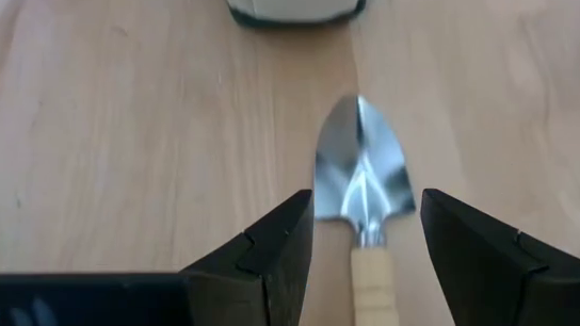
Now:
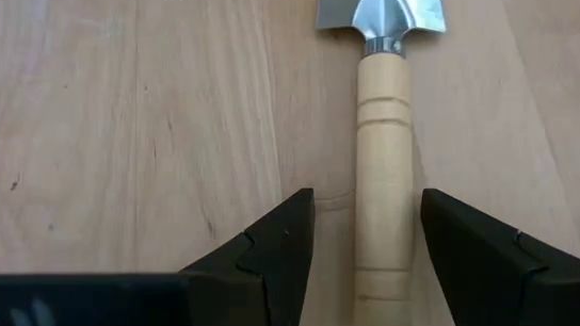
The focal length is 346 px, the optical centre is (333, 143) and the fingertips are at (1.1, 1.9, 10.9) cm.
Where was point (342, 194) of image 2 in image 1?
out of view
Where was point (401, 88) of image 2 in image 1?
[386, 276]
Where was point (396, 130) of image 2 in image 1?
[386, 317]
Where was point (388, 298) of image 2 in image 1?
out of view
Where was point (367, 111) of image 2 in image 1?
[362, 298]
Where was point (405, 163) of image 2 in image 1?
out of view
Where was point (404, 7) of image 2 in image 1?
[382, 194]
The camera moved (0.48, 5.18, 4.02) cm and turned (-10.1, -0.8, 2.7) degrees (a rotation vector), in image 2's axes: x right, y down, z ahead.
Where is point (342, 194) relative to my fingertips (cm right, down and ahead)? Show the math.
Same point in image 1: out of view, so can't triangulate
Depth ≈ 11.2 cm
Right of the camera = (x − centre x) × depth / focal length = (342 − 333) × 11.2 / 346 = 0.3 cm
Down from the camera = (y − centre y) × depth / focal length = (194 − 143) × 11.2 / 346 = 1.7 cm
Offset = (right, down, depth) − fingertips = (0.3, 1.7, 11.2) − (1.1, 1.9, 10.9) = (-0.8, -0.2, 0.3) cm
Between the fingers? yes
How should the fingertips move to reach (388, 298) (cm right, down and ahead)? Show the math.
Same point in image 1: out of view, so can't triangulate
Depth ≈ 9.6 cm
Right of the camera = (x − centre x) × depth / focal length = (388 − 333) × 9.6 / 346 = 1.5 cm
Down from the camera = (y − centre y) × depth / focal length = (298 − 143) × 9.6 / 346 = 4.3 cm
Offset = (right, down, depth) − fingertips = (1.5, 4.3, 9.6) − (1.1, 1.9, 10.9) = (0.4, 2.4, -1.3) cm
Between the fingers? no
